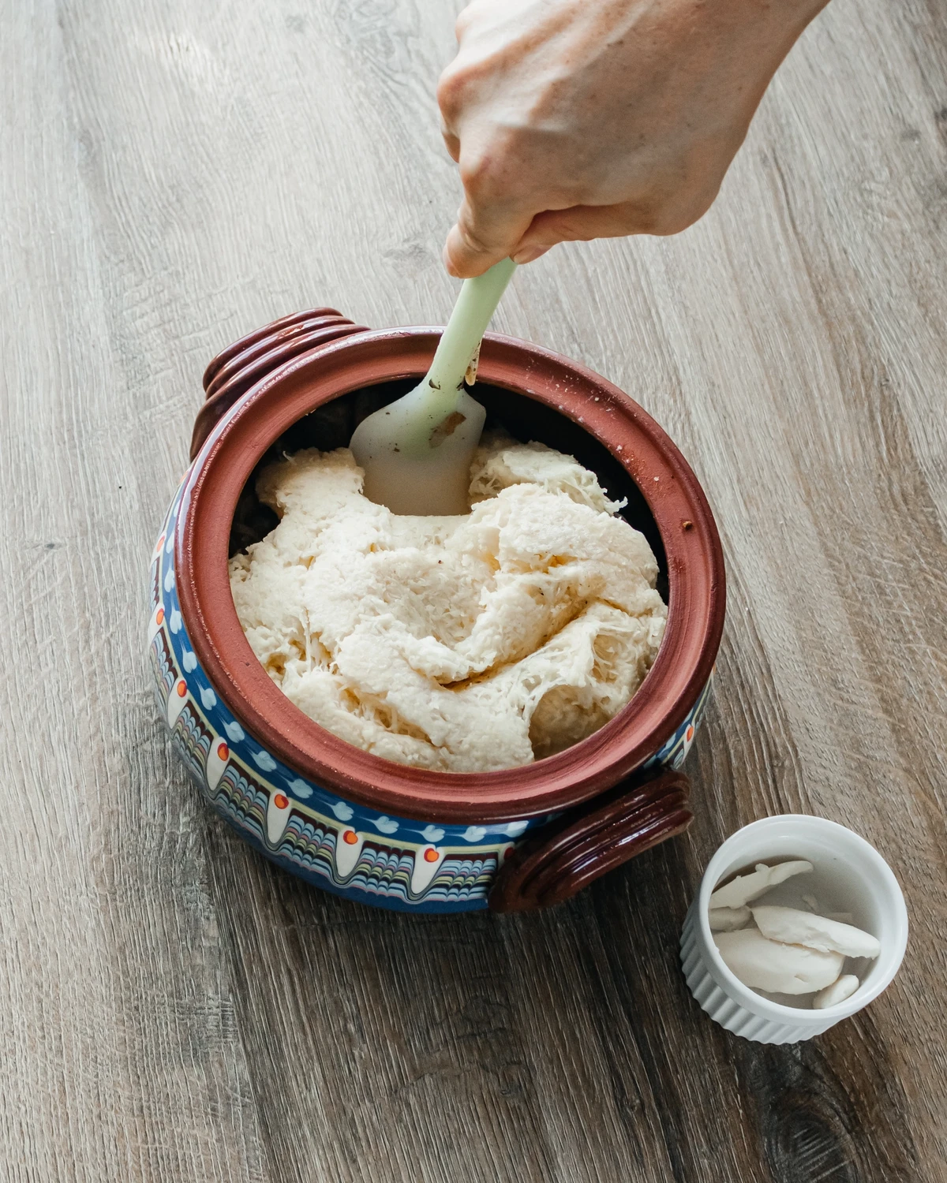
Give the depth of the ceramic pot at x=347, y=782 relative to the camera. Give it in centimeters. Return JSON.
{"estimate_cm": 65.1}
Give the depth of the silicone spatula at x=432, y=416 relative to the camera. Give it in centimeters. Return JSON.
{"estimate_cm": 72.4}
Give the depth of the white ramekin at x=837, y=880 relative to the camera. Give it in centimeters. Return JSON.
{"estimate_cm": 74.8}
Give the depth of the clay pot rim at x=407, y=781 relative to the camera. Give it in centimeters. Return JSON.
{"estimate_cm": 65.7}
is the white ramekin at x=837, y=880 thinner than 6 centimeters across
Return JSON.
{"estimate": false}
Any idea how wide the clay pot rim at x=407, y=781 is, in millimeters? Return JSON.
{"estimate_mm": 209}
